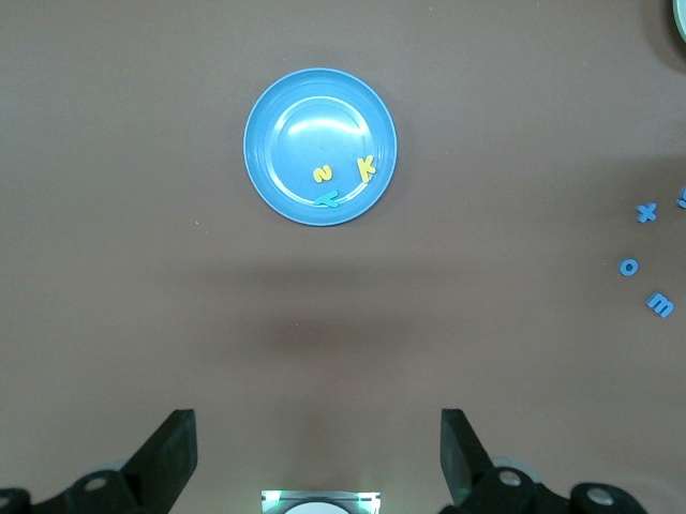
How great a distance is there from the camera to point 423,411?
644mm

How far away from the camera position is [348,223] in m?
0.579

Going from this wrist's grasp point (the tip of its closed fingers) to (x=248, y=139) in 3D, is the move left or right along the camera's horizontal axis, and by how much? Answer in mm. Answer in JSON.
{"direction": "left", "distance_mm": 117}

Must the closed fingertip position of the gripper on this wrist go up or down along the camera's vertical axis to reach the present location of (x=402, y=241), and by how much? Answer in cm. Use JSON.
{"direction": "up", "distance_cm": 9.1}

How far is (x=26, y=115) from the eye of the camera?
0.539 m

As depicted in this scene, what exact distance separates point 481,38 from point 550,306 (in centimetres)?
38.6

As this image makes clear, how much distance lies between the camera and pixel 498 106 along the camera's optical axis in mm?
549

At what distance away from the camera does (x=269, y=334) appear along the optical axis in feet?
2.009

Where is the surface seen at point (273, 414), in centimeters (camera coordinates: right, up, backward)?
(-11.2, -23.7, -64.1)

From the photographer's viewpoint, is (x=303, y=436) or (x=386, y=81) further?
(x=303, y=436)

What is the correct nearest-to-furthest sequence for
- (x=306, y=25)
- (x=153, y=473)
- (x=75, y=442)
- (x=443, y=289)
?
(x=153, y=473), (x=306, y=25), (x=443, y=289), (x=75, y=442)

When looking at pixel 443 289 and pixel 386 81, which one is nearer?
pixel 386 81

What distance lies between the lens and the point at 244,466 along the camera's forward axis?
2.168ft

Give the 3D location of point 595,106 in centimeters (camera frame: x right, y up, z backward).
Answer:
(33.4, 20.8, -55.2)

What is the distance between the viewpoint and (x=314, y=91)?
0.534 m

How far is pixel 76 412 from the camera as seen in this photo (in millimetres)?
634

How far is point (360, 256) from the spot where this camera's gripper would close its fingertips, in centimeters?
43.2

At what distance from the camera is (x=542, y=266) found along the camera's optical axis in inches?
23.57

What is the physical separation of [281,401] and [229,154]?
37.1 cm

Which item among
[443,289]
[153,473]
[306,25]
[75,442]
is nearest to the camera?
[153,473]

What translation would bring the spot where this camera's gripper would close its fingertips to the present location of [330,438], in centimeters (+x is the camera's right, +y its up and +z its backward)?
(-1.4, -21.6, -48.8)

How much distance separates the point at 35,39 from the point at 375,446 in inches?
28.89

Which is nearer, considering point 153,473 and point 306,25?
point 153,473

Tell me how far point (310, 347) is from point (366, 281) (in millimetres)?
130

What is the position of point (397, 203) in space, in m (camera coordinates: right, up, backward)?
(0.070, 0.080, -0.575)

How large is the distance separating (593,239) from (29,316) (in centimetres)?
82.3

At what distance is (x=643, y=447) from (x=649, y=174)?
438 millimetres
